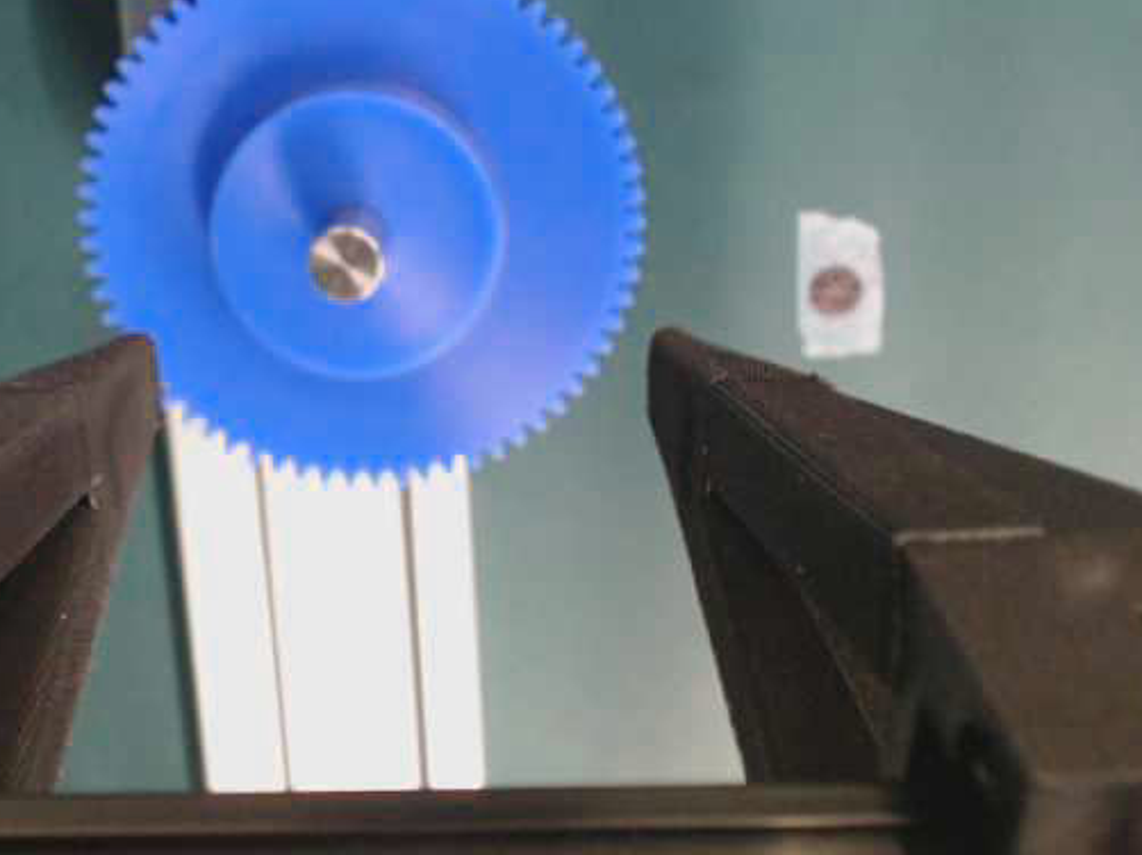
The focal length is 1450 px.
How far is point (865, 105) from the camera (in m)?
0.31
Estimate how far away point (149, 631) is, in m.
0.34
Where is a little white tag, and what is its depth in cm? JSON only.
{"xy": [840, 283], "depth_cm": 31.7}
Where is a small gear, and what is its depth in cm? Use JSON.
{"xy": [360, 208], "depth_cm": 24.9}
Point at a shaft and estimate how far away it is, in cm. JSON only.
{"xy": [346, 260], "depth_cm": 23.3}
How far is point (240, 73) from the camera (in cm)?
25.2
